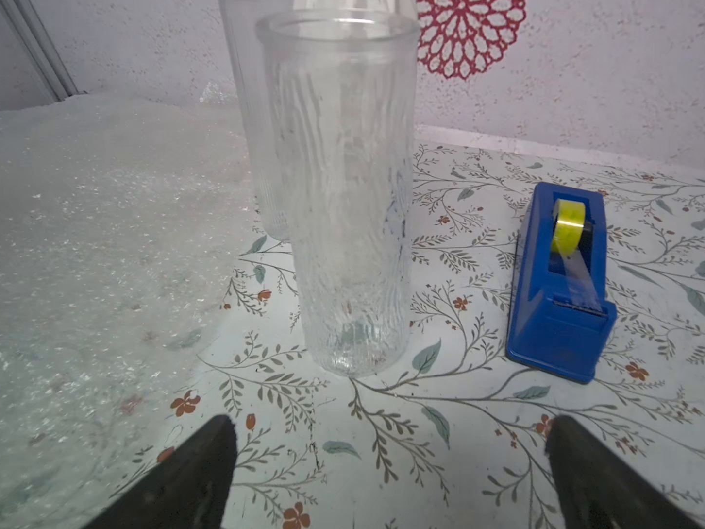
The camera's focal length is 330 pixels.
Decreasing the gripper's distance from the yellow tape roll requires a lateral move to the right.
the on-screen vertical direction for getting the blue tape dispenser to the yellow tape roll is up
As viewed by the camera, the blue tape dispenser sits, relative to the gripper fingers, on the right.
